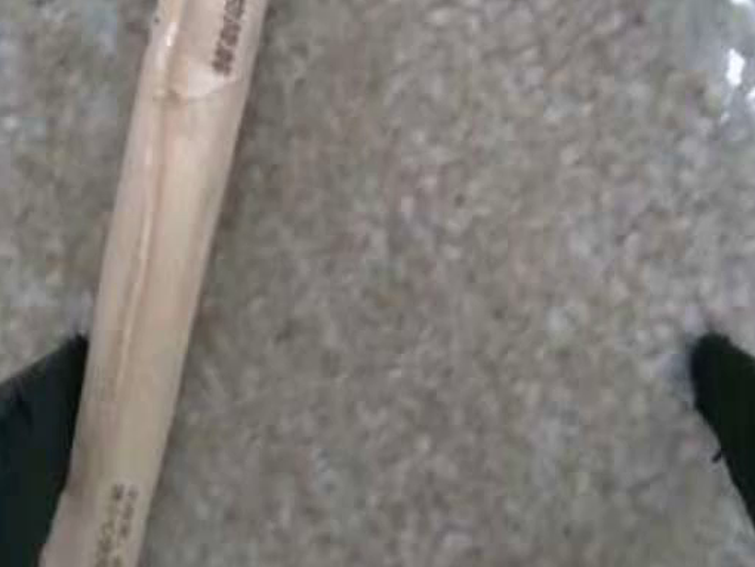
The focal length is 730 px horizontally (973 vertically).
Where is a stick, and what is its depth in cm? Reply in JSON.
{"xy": [199, 59], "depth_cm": 10.6}
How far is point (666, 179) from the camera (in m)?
0.12
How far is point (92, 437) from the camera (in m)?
0.11
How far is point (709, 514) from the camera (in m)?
0.12
